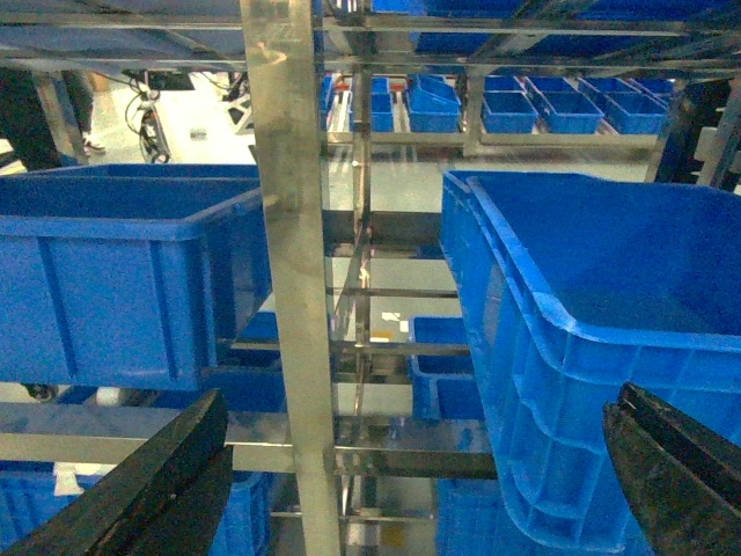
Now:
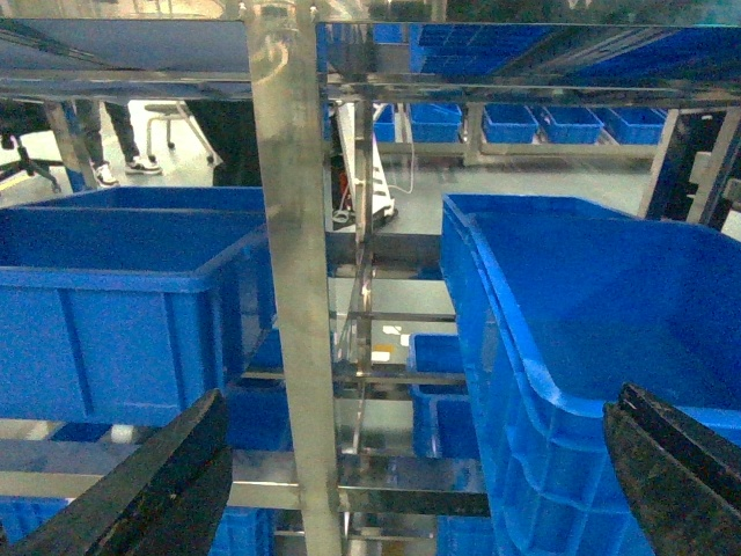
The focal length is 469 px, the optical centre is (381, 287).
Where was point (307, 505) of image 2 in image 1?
[302, 468]
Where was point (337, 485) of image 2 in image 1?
[334, 447]
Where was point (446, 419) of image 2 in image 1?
[447, 399]
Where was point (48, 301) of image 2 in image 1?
[27, 251]
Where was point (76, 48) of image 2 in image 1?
out of view
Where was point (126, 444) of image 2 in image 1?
[112, 406]
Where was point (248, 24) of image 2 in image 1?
out of view
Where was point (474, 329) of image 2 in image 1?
[477, 292]
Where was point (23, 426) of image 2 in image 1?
[3, 388]
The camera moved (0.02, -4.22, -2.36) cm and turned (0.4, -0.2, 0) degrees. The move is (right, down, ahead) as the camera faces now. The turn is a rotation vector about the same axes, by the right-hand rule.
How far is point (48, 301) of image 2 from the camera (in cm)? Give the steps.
Same point in image 1: (27, 251)
Lens distortion: small
With the camera's turn undone = (27, 251) rotated by (-0.4, 0.2, 0) degrees = (30, 254)
Shift in y = 254 - 301 = -47 px
Pixels from centre = 254 - 287 = -33 px
Depth = (focal length · move down - pixels from centre · move ahead) / shift = (469 · (-4.22) - (-33) · (-2.36)) / (-47) = (-1979.18 - 77.88) / (-47) = -2057.06 / (-47) = 43.8 cm
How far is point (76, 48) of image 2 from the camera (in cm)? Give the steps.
Same point in image 1: out of view, so can't triangulate
Estimated depth ≈ 38.2 cm
